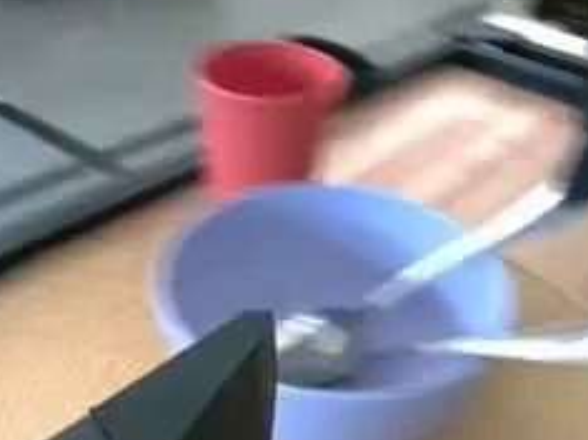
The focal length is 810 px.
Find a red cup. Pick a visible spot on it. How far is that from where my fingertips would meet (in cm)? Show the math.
Where the fingertips would meet: pixel (463, 359), depth ≈ 11.0 cm
Red cup: pixel (251, 158), depth ≈ 44.6 cm
Ahead = object depth - fingertip depth = 44.6 - 11.0 = 33.6 cm
Right of the fingertips ≈ -8.5 cm
Down from the fingertips ≈ -5.2 cm
Total distance = √(ahead² + right² + down²) = √(33.6² + (-8.5)² + (-5.2)²) = 35.0 cm
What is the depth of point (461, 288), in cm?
39.1
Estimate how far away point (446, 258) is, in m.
0.399
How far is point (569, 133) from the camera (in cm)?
71.8
